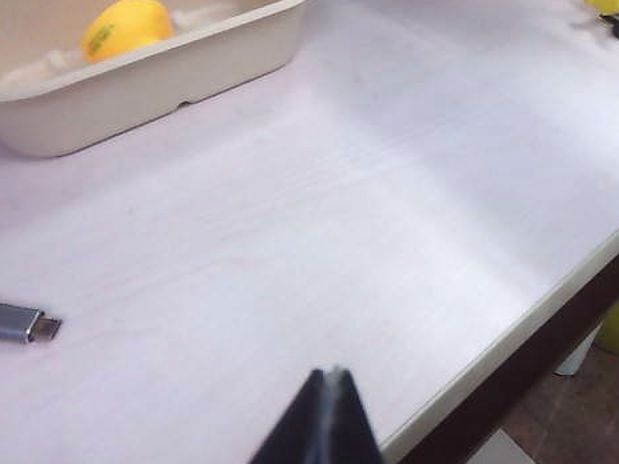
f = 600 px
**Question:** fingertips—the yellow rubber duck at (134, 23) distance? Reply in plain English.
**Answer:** The gap from the gripper tips to the yellow rubber duck at (134, 23) is around 25.7 centimetres.

